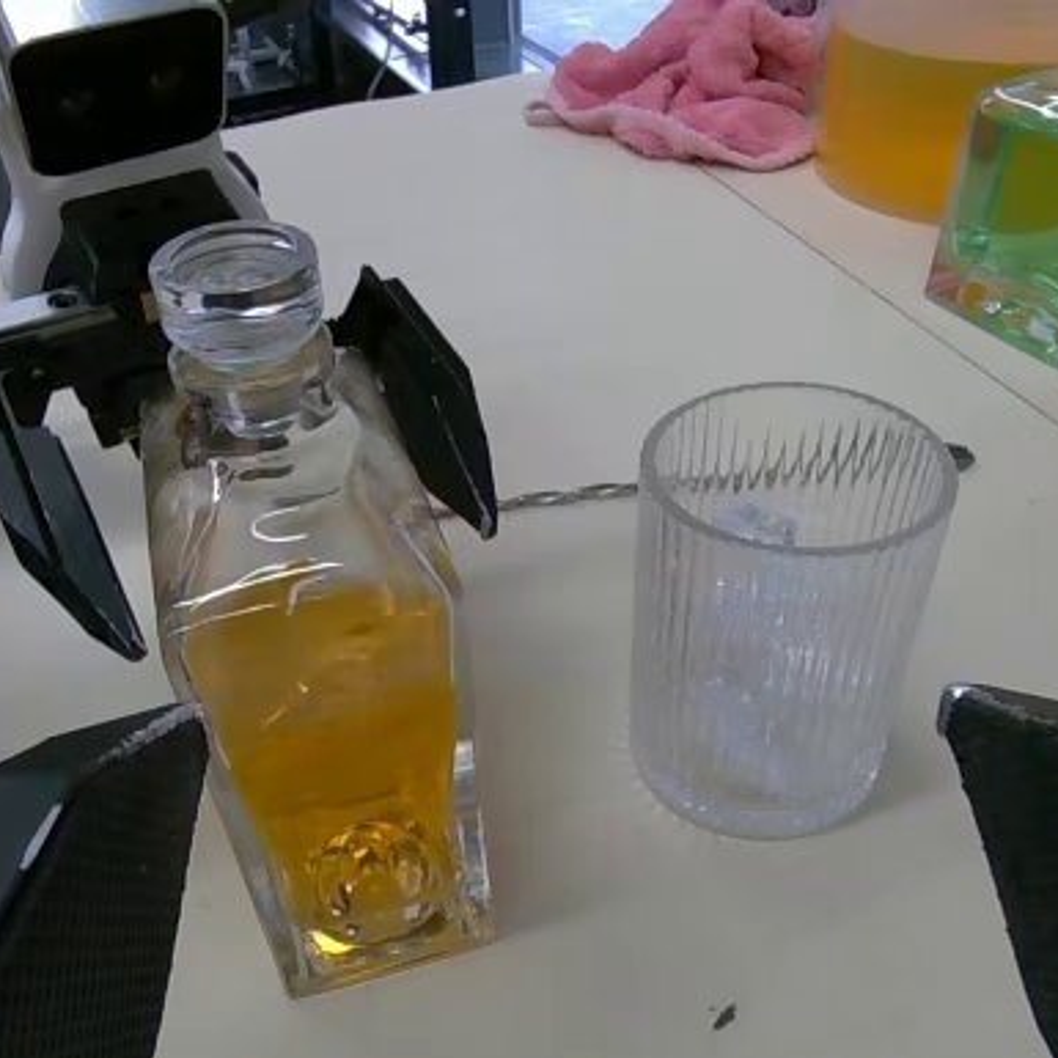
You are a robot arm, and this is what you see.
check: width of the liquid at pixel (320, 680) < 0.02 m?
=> No.
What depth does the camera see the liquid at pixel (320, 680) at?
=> Approx. 0.192 m.
